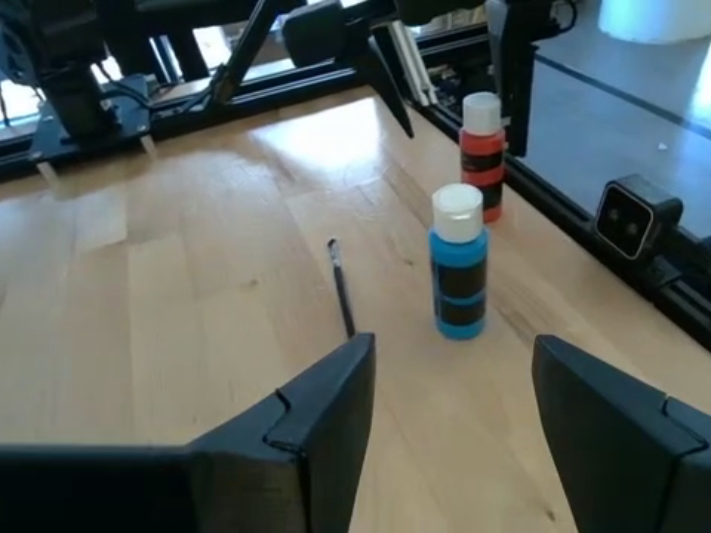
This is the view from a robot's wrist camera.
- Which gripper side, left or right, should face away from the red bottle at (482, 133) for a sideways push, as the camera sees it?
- Left.
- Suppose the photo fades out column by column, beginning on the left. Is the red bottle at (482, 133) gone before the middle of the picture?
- No.
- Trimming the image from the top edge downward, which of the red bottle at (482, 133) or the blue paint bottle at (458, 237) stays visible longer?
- The blue paint bottle.
